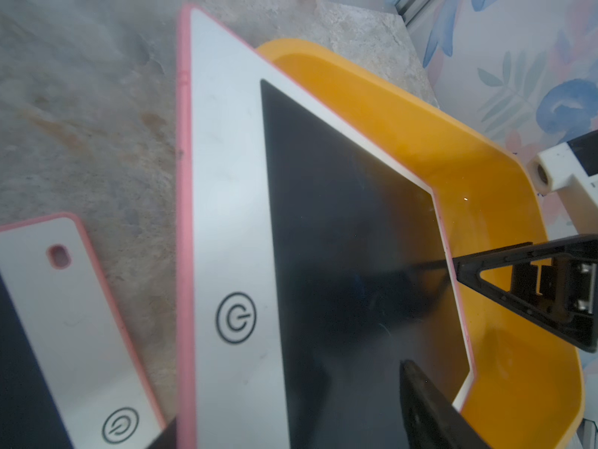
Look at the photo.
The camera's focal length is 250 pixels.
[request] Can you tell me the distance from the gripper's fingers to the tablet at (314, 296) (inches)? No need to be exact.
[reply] Roughly 1 in
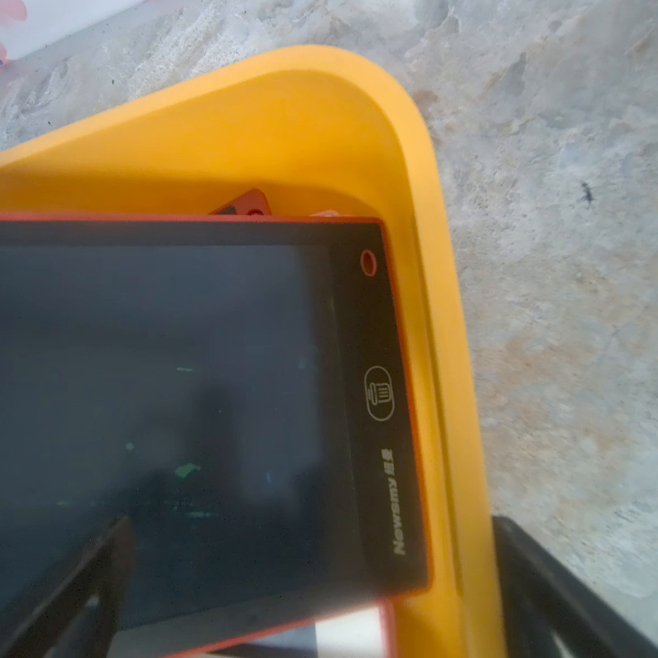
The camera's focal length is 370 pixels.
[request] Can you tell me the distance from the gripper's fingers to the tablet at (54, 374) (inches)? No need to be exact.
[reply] Roughly 4 in
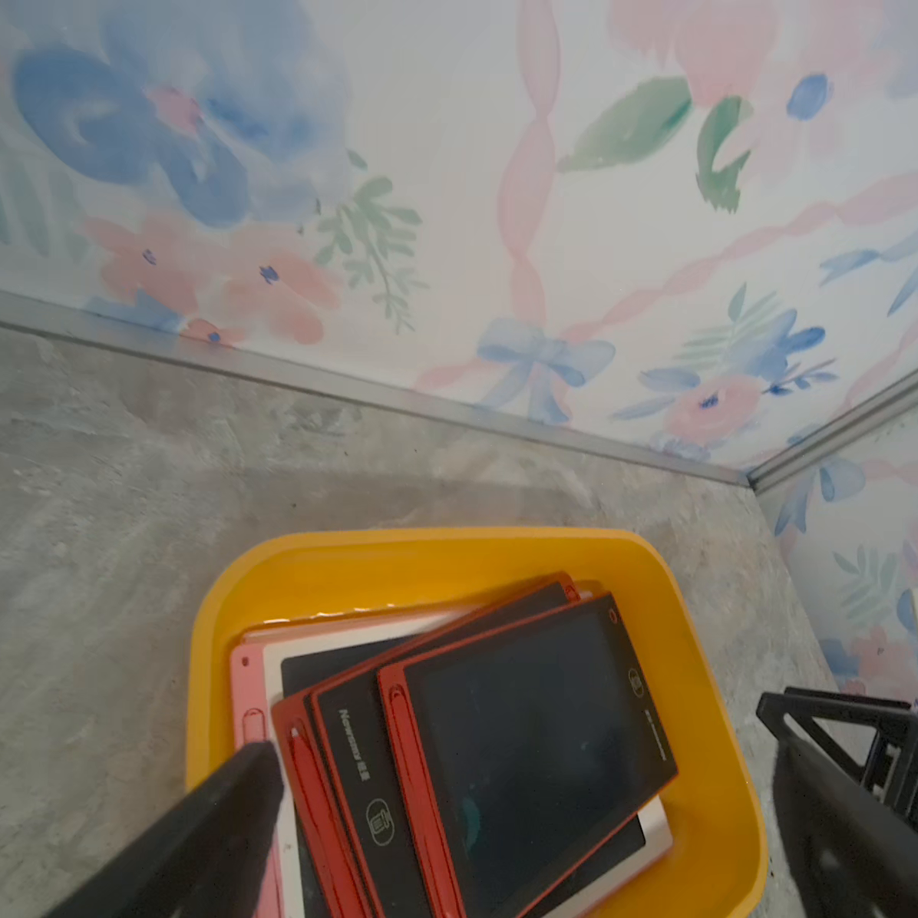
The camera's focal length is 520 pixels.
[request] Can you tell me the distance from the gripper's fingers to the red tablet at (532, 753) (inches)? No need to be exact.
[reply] Roughly 11 in
